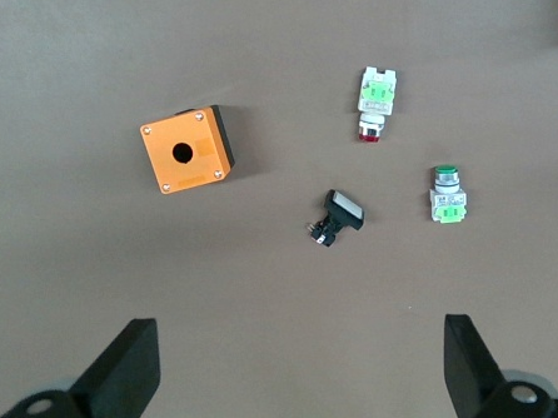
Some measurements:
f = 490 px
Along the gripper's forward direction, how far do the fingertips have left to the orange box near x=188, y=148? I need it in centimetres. roughly 35.7 centimeters
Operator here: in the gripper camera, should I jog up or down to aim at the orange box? up
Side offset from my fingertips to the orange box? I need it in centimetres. 14.7 centimeters left
